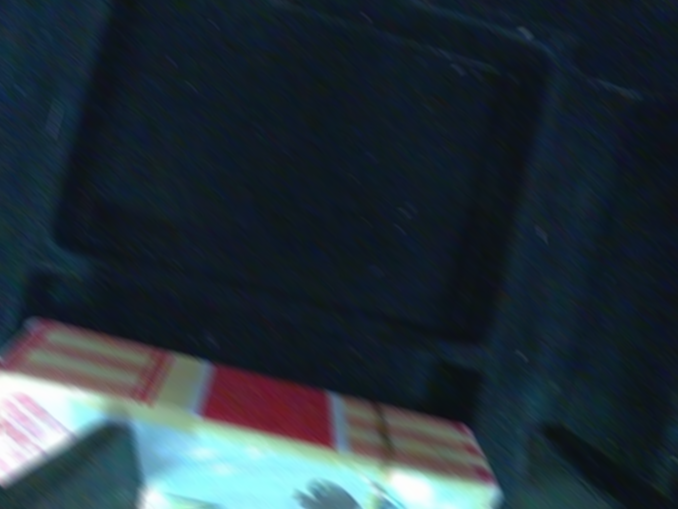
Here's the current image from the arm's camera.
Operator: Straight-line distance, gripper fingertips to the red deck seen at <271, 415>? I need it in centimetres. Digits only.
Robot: 1.2
